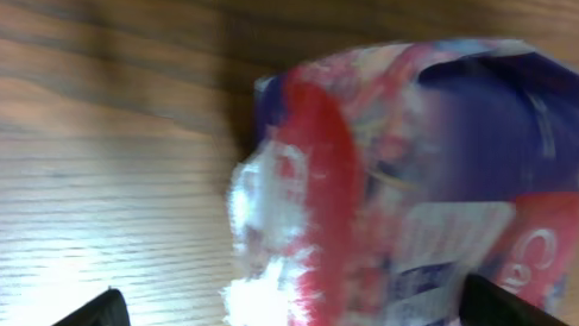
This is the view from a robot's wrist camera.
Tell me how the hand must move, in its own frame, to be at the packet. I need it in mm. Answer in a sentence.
To bring the fingertips to the packet, the gripper must move 26 millimetres to the right, 36 millimetres up and 0 millimetres back.
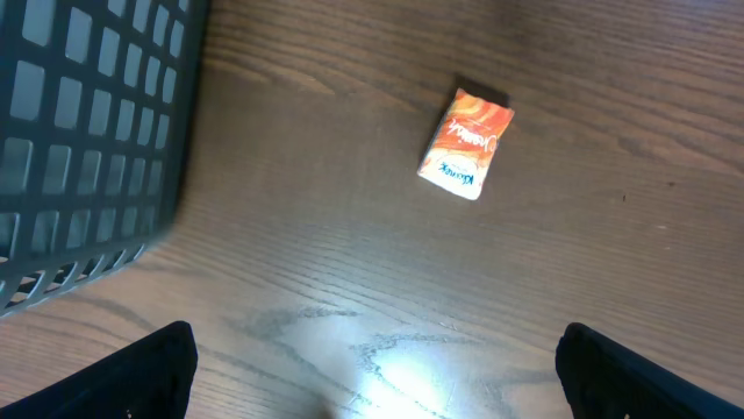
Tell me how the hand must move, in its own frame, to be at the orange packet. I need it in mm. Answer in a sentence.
To bring the fingertips to the orange packet, the gripper must move 77 millimetres to the right, 8 millimetres up and 214 millimetres forward.
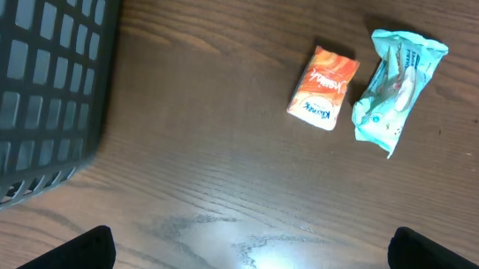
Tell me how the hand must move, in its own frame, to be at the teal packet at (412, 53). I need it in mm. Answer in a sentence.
To bring the fingertips to the teal packet, the gripper must move 153 millimetres to the right, 28 millimetres up and 208 millimetres forward.
